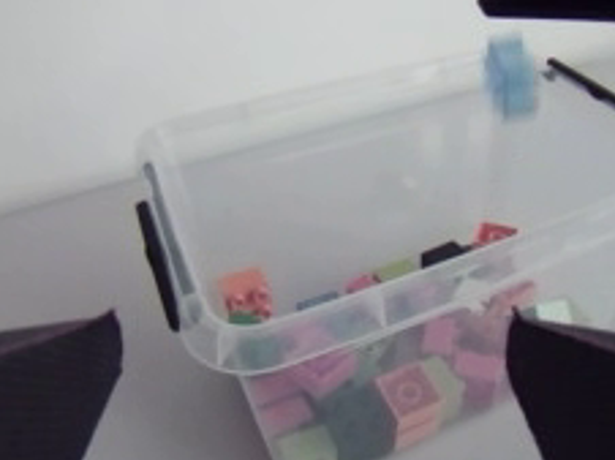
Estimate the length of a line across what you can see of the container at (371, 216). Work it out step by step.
True size ~ 22.6 cm
Edge pixels: (377, 74), (488, 407)
Size in the image = sqrt((488 - 377)**2 + (407 - 74)**2) = 351 px
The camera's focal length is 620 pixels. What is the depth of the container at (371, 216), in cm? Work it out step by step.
Distance = focal length * true size / size in the image = 620 * 22.6 / 351 = 39.9 cm
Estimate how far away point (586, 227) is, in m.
0.263
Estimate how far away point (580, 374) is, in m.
0.082
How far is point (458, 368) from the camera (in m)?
0.315
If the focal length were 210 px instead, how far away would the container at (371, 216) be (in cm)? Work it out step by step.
Distance = focal length * true size / size in the image = 210 * 22.6 / 351 = 13.5 cm
